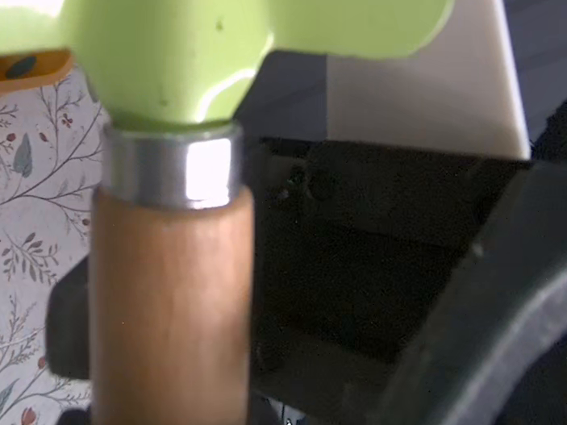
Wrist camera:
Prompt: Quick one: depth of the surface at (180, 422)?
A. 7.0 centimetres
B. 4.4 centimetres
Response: A.

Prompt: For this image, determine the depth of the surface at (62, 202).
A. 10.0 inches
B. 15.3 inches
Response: B.

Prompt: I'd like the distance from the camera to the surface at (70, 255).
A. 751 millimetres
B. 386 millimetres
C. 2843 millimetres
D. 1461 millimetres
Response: B.

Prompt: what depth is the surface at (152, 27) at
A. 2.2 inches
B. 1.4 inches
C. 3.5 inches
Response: A.

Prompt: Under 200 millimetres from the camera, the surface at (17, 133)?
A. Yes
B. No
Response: B.

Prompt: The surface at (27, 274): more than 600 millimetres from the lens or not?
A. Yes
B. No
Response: B.

